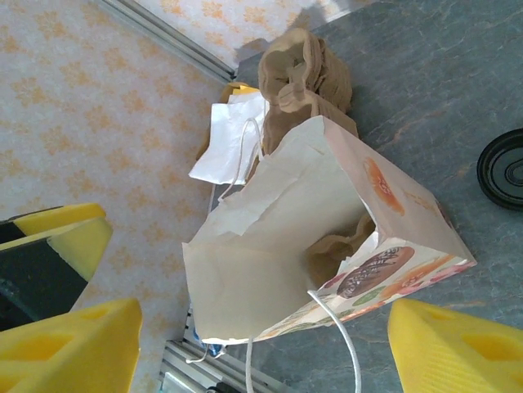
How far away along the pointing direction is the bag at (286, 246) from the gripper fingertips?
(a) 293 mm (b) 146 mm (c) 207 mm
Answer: a
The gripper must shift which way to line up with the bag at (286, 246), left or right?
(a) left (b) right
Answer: b
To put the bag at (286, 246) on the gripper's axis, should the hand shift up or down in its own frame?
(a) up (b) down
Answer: b
